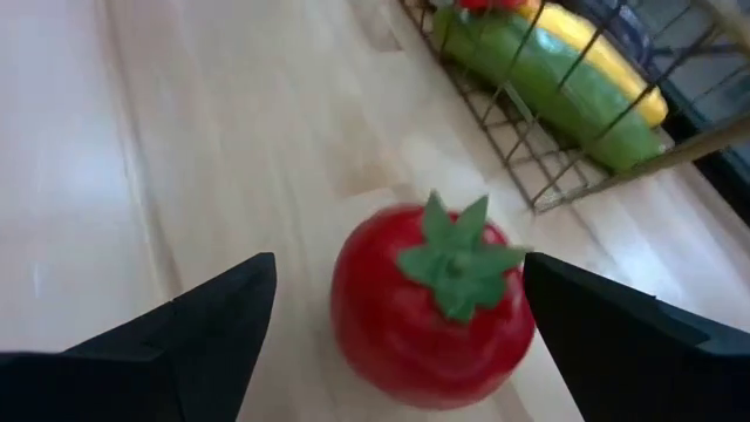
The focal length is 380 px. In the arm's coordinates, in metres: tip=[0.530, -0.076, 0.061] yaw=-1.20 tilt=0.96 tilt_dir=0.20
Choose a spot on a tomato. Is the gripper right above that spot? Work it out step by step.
Tomato: at (433, 306)
Going straight down, the gripper lands at: (409, 272)
Error right in the image ≈ 0.006 m
Error up in the image ≈ -0.010 m
Image right, in the arm's axes = (cos(yaw), sin(yaw)) = (cos(-1.20), sin(-1.20)) = (0.362, -0.932)
Image up, in the arm's axes = (-sin(yaw), cos(yaw)) = (0.932, 0.362)
Move = error right × image right + error up × image up = 0.006 × (0.362, -0.932) + (-0.010) × (0.932, 0.362) = (-0.007, -0.009) m
Goal = tip + move = (0.530, -0.076) + (-0.007, -0.009) = (0.523, -0.085) m
Length of the move = √((-0.007)² + (-0.009)²) = 0.011 m
Lined up (within 0.02 m)? 0.011 < 0.02, so yes
